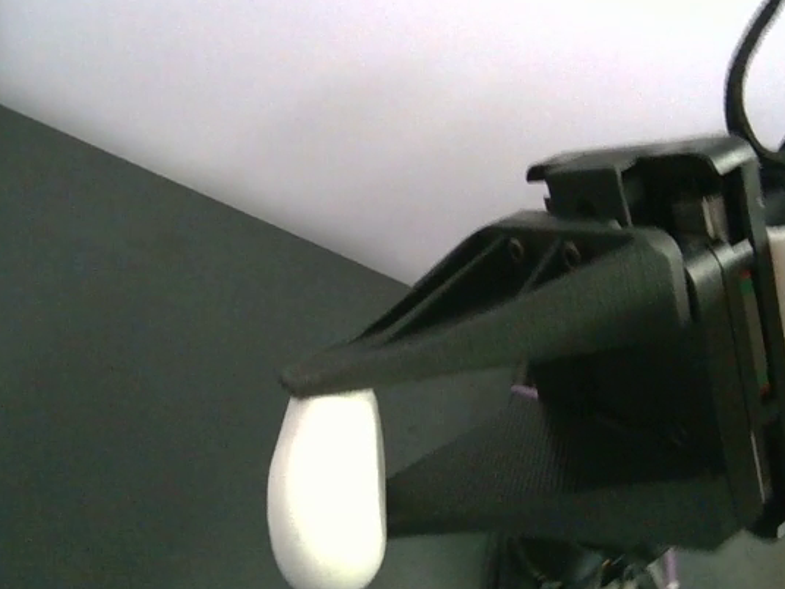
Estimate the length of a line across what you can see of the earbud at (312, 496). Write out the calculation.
True size ≈ 2.6 cm
Edge pixels: (266, 498), (383, 495)
Size in the image = √((383 − 266)² + (498 − 495)²) = 117 px
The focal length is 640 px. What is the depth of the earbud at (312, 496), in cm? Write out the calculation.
Distance = focal length × true size ÷ size in the image = 640 × 2.6 ÷ 117 = 14.2 cm
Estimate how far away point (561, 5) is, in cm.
54.5
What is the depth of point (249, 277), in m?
0.632
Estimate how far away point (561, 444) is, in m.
0.169
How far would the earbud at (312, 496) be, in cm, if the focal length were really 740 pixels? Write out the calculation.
Distance = focal length × true size ÷ size in the image = 740 × 2.6 ÷ 117 = 16.4 cm
